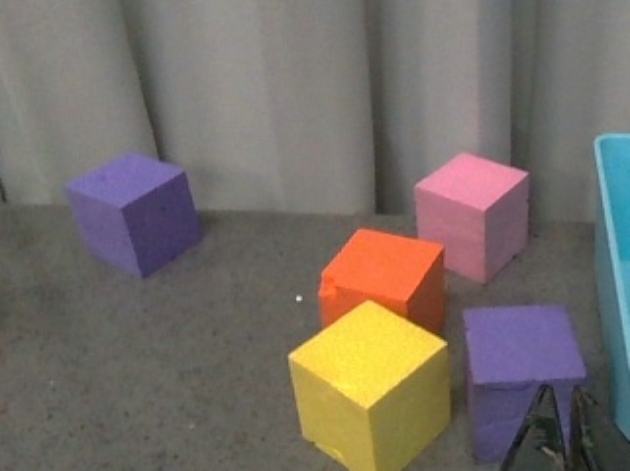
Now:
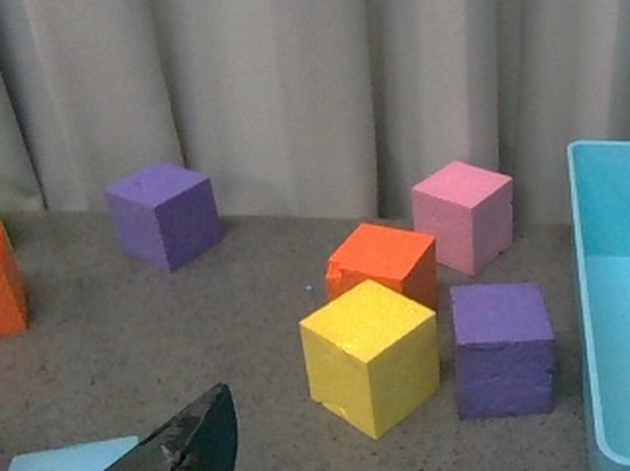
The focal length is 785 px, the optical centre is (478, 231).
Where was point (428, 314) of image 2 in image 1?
[439, 346]
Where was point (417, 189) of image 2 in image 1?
[420, 186]
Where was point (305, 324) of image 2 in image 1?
[295, 358]
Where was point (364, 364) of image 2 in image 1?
[364, 409]
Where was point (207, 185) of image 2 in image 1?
[182, 180]
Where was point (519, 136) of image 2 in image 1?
[533, 123]
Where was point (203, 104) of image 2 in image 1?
[178, 87]
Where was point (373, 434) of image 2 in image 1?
out of view
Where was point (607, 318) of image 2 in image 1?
out of view
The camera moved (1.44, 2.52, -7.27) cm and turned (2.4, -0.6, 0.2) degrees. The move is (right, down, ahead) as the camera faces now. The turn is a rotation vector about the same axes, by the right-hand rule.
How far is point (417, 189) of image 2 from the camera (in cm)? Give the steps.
In image 1: (420, 186)
Lens distortion: small
Without the rotation = (420, 186) rotated by (-2.4, 0.6, -0.2) degrees = (428, 219)
Disparity in y = 219 - 189 = 30 px
Pixels from centre = 219 - 231 = -12 px
Depth = (focal length × move down - pixels from centre × move ahead) / disparity = (785 × 2.52 - (-12) × (-7.27)) / 30 = (1978.2 - 87.24) / 30 = 1890.96 / 30 = 63.0 cm
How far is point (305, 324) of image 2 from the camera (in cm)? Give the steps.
In image 1: (295, 358)
Lens distortion: small
Without the rotation = (295, 358) rotated by (-2.4, 0.6, -0.2) degrees = (303, 392)
Disparity in y = 392 - 324 = 68 px
Pixels from centre = 392 - 231 = 161 px
Depth = (focal length × move down - pixels from centre × move ahead) / disparity = (785 × 2.52 - 161 × (-7.27)) / 68 = (1978.2 - (-1170.47)) / 68 = 3148.67 / 68 = 46.3 cm
